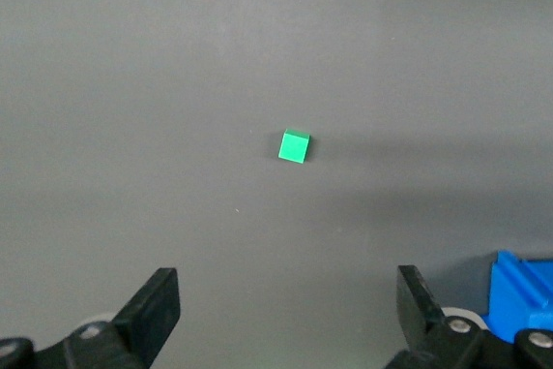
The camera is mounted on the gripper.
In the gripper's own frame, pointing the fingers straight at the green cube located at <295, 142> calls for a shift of 0.6 in left and 1.5 in up.
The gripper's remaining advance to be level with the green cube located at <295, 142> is 14.7 in.
